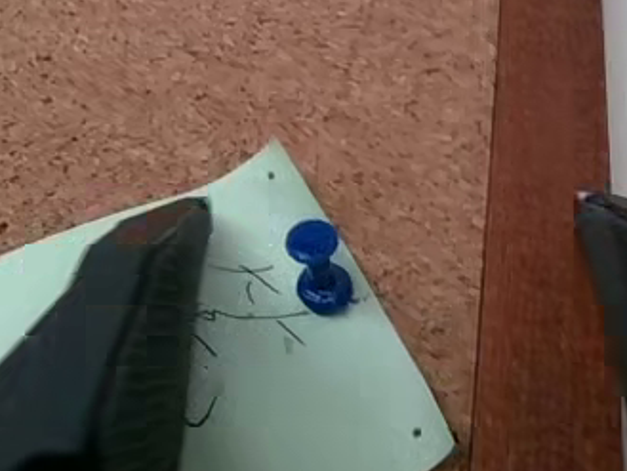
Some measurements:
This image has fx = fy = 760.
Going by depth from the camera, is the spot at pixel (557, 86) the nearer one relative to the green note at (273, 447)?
nope

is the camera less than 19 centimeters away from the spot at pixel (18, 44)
yep

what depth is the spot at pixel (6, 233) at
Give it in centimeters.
11.0 centimeters

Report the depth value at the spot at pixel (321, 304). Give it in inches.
4.0 inches

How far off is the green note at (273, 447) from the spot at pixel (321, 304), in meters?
0.019 meters

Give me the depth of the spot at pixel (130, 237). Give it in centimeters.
9.2 centimeters

